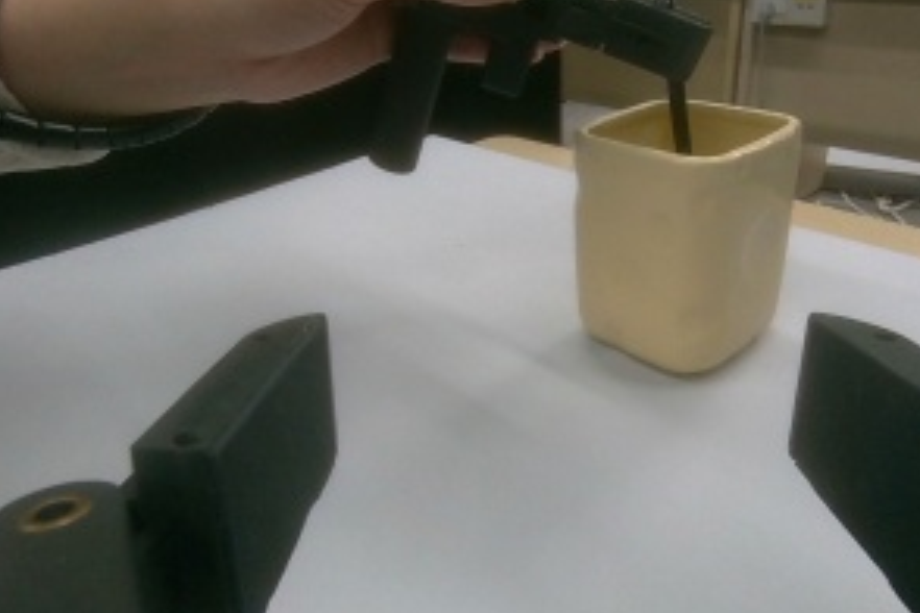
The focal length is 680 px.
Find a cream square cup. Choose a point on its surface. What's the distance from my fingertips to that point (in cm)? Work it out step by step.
Where the fingertips would meet: at (557, 349), depth ≈ 11.2 cm
Cream square cup: at (680, 211), depth ≈ 28.0 cm
Ahead = object depth − fingertip depth = 28.0 − 11.2 = 16.8 cm
Right of the fingertips ≈ 6.4 cm
Down from the fingertips ≈ -4.7 cm
Distance = √(ahead² + right² + down²) = √(16.8² + 6.4² + (-4.7)²) = 18.6 cm
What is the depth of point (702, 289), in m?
0.30
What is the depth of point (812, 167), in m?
1.48
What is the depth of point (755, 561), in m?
0.23
